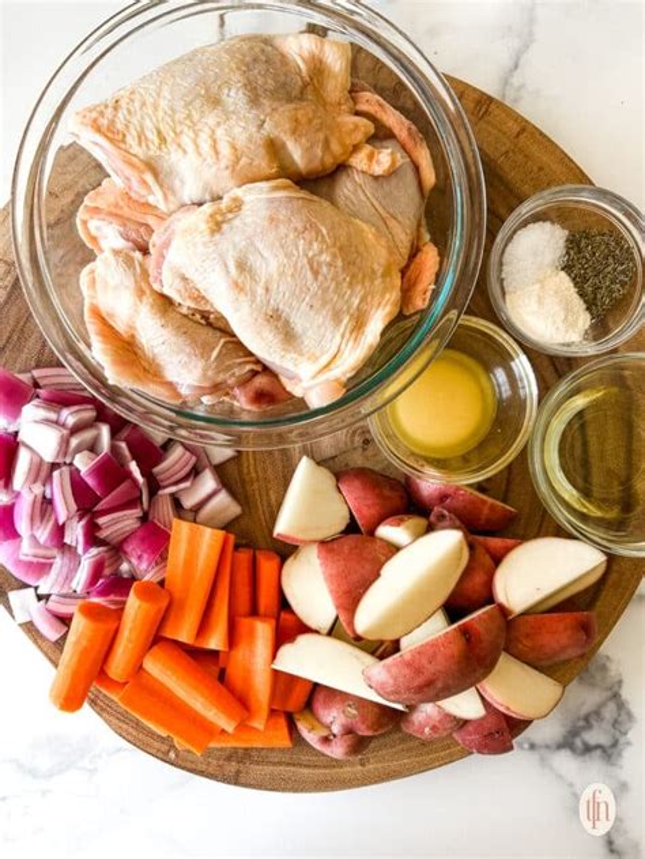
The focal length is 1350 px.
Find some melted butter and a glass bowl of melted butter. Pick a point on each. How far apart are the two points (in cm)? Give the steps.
Melted butter: pixel (445, 407), depth: about 68.6 cm
Glass bowl of melted butter: pixel (463, 409), depth: about 68.8 cm
Offset across the image: about 0.9 cm
Depth offset = 68.8 - 68.6 = 0.2 cm
Distance = sqrt(offset across the image^2 + depth offset^2) = sqrt(0.9^2 + 0.2^2) = 0.9 cm
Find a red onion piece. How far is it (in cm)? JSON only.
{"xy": [146, 546], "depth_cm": 67.7}
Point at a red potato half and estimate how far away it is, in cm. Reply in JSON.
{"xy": [442, 660], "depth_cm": 63.4}
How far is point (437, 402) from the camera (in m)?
0.69
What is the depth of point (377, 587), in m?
0.66
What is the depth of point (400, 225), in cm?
57.6
